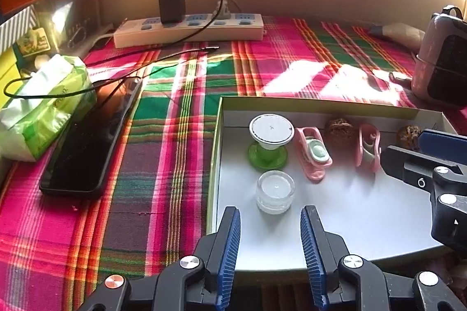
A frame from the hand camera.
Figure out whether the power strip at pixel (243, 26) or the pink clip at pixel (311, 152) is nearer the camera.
The pink clip.
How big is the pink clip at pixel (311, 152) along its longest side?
45 mm.
